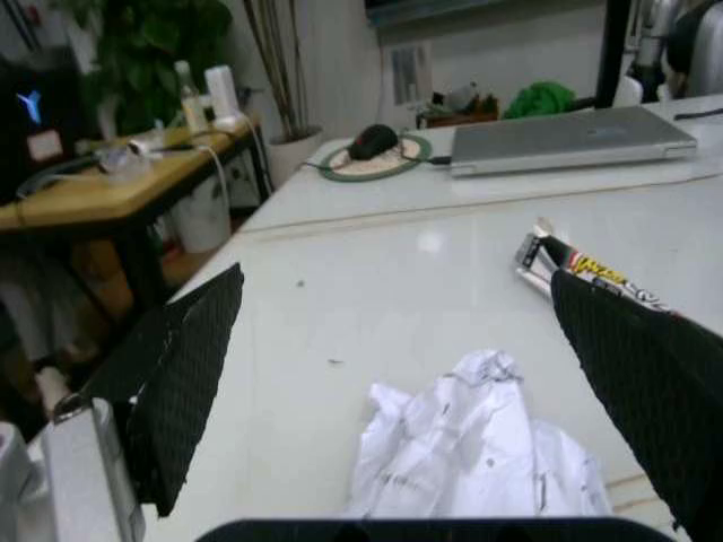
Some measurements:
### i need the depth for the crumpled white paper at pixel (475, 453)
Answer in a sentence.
The camera depth at the crumpled white paper at pixel (475, 453) is 18.1 cm.

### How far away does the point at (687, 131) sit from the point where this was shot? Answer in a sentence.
The point at (687, 131) lies at roughly 51.9 cm from the camera.

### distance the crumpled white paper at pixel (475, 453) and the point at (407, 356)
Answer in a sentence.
The actual distance between the crumpled white paper at pixel (475, 453) and the point at (407, 356) is close to 11.1 cm.

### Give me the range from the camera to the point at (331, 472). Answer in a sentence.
Along the camera's viewing axis, the point at (331, 472) is 22.6 cm out.

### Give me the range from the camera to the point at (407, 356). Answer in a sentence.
The camera depth at the point at (407, 356) is 28.8 cm.

